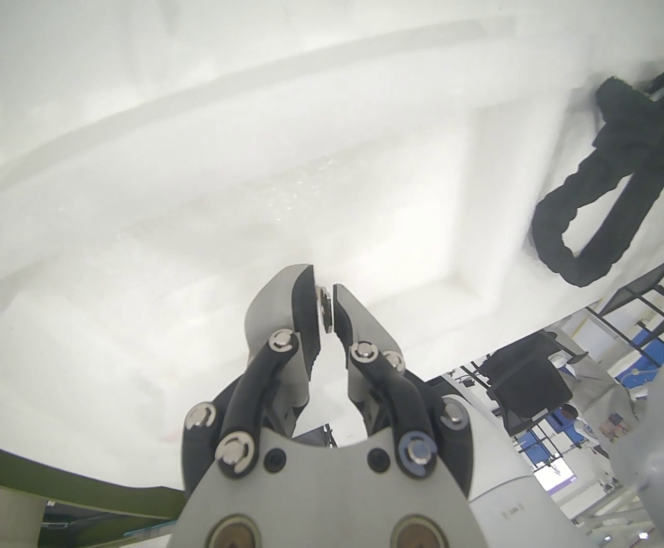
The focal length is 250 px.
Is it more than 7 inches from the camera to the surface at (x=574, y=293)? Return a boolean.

True

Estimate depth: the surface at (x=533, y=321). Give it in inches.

13.6 inches.

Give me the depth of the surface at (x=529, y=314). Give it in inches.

13.0 inches.

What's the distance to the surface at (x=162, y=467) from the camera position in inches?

11.9 inches.

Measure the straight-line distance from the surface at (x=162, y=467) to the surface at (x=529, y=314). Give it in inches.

20.8 inches.

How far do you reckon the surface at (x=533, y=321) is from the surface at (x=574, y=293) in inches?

2.8 inches.

